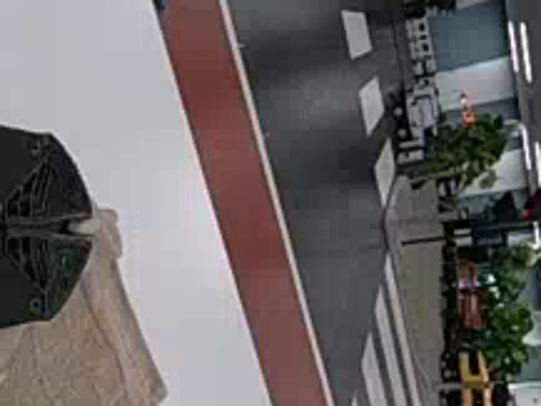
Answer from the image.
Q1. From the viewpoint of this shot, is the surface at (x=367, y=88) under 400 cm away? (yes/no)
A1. no

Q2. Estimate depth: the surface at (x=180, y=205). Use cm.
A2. It's about 47.8 cm away.

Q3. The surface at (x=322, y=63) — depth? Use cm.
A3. Estimated at 498.9 cm.

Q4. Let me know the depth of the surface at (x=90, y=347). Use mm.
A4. 332 mm.

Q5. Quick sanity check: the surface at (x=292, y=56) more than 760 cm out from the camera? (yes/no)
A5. no

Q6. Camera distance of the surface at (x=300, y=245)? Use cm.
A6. About 345.2 cm from the camera.

